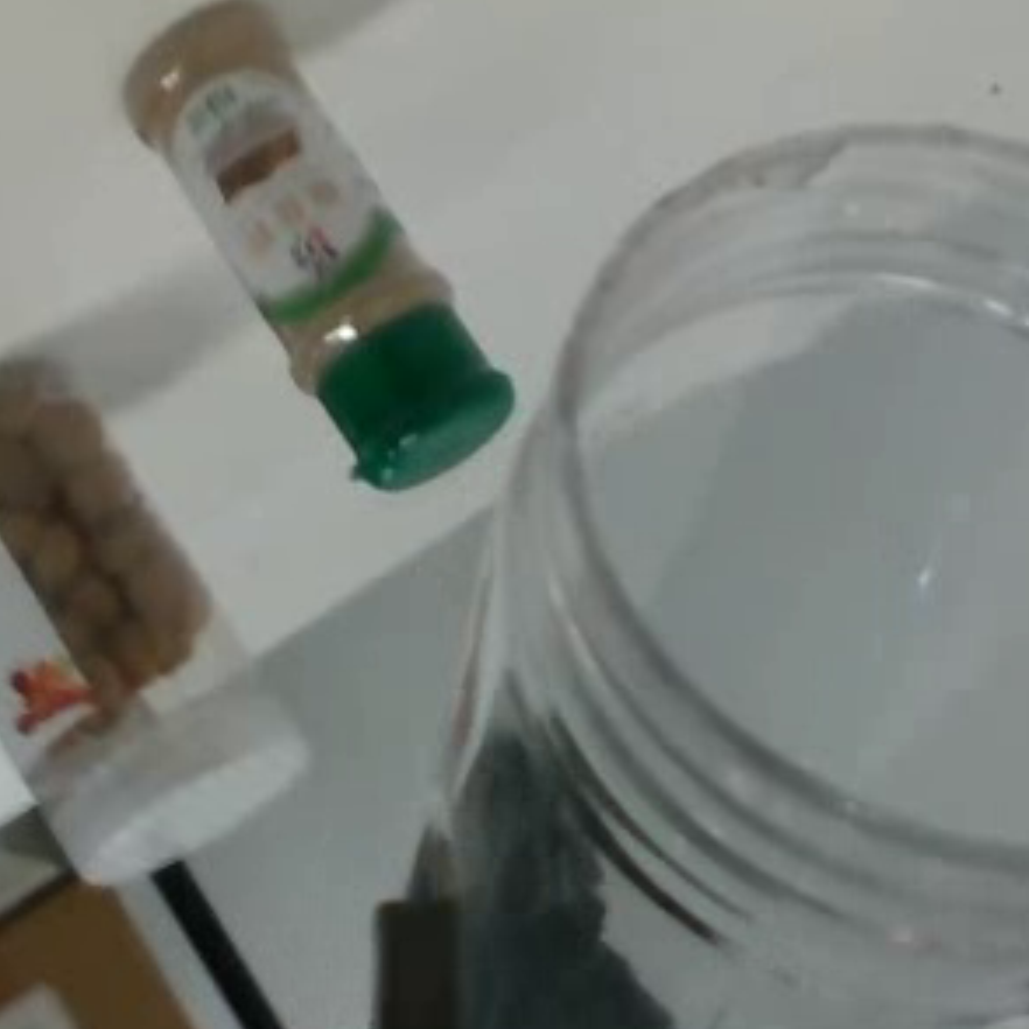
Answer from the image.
Please work out how wide the small green-capped spice bottle is. In cm, please. Digits only.
Answer:
3.3
Please work out how wide the green cap is. In cm, please. Digits only.
Answer:
3.1
I'm curious how long the small green-capped spice bottle is. In cm, please. Digits only.
Answer:
10.5
